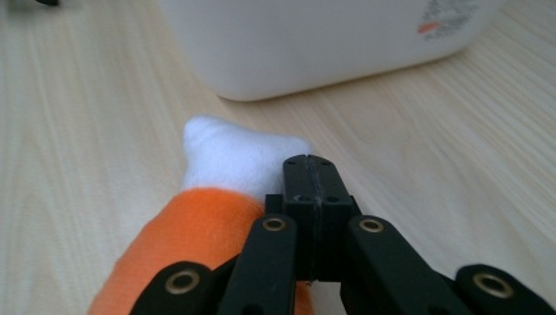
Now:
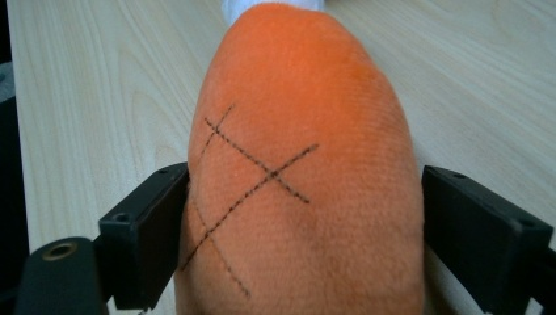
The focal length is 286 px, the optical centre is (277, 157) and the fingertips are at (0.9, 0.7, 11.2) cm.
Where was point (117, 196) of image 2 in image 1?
out of view
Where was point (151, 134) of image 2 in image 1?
[35, 258]
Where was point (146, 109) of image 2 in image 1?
[36, 222]
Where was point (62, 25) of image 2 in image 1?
out of view
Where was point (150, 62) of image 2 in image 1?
[53, 158]
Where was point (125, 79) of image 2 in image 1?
[21, 177]
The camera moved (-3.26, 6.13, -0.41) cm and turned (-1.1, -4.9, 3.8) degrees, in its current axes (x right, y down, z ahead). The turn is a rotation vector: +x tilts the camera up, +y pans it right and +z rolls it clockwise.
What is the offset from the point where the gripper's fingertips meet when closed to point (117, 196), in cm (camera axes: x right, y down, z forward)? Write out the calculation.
Same point in image 1: out of view, so can't triangulate
Depth by eye ≈ 13.0 cm
Right of the camera = (x - centre x) · depth / focal length = (117 - 277) · 13.0 / 286 = -7.3 cm
Down from the camera = (y - centre y) · depth / focal length = (196 - 157) · 13.0 / 286 = 1.8 cm
Offset = (right, down, depth) - fingertips = (-7.3, 1.8, 13.0) - (0.9, 0.7, 11.2) = (-8.2, 1.1, 1.8) cm
Between the fingers? no
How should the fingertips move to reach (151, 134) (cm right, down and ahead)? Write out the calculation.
Same point in image 1: (35, 258)
Lens distortion: small
Without the rotation = (35, 258) rotated by (1.1, 4.9, -3.8) degrees = (82, 260)
Shift in y = 260 - 134 = 126 px
Pixels from centre = 260 - 157 = 103 px
Depth = (focal length · move down - pixels from centre · move ahead) / shift = (286 · 6.13 - 103 · (-0.41)) / 126 = (1753.18 - (-42.23)) / 126 = 1795.41 / 126 = 14.2 cm
Right of the camera = (x - centre x) · depth / focal length = (151 - 277) · 14.2 / 286 = -6.3 cm
Down from the camera = (y - centre y) · depth / focal length = (134 - 157) · 14.2 / 286 = -1.1 cm
Offset = (right, down, depth) - fingertips = (-6.3, -1.1, 14.2) - (0.9, 0.7, 11.2) = (-7.2, -1.8, 3.0) cm
Between the fingers? no
